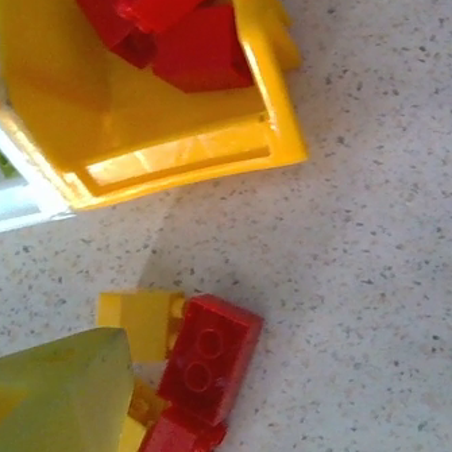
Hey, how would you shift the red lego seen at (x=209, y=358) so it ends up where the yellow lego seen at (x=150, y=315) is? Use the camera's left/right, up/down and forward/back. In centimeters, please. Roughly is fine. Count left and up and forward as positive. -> +3, +2, +1
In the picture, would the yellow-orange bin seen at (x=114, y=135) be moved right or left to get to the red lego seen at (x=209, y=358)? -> right
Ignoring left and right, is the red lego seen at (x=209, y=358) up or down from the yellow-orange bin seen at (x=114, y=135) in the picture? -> down
